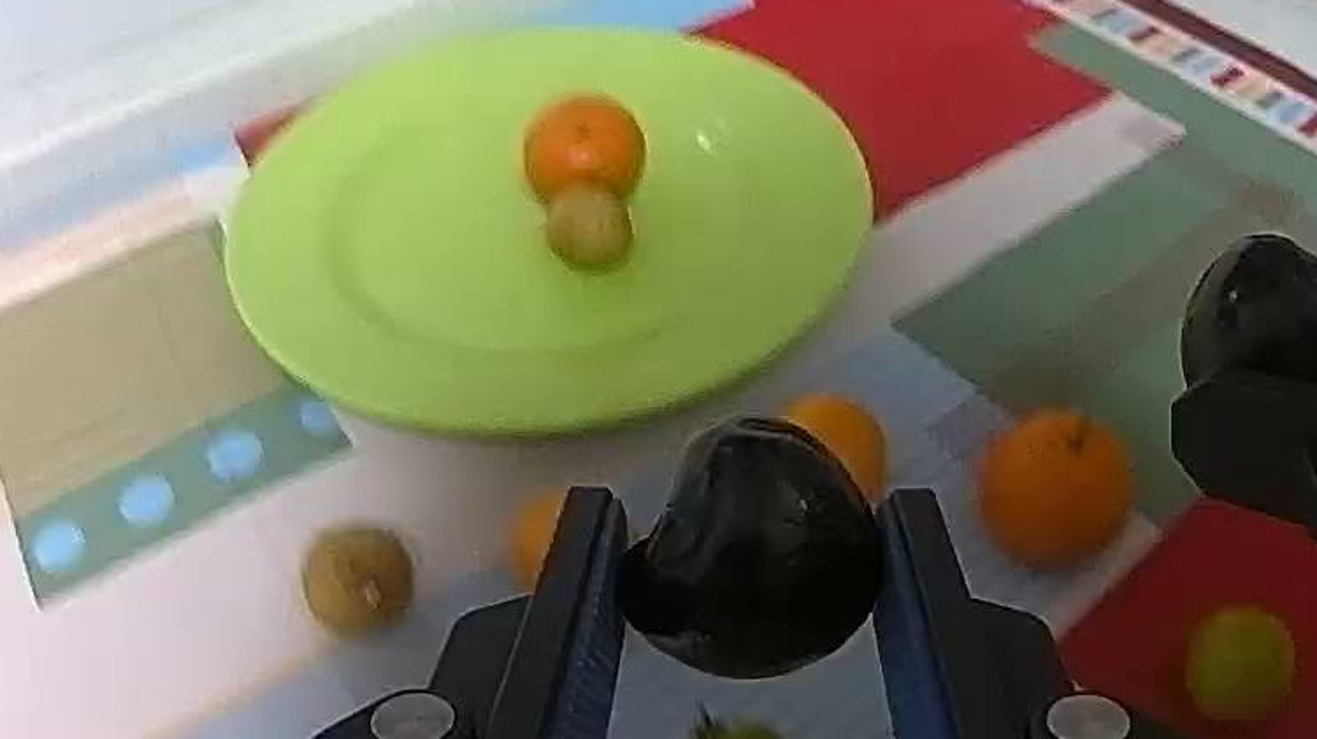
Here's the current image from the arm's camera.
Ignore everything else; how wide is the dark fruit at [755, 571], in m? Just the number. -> 0.025
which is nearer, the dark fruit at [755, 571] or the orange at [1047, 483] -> dark fruit
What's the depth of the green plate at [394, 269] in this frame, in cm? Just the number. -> 34.4
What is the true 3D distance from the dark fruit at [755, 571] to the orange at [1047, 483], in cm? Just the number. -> 16.6
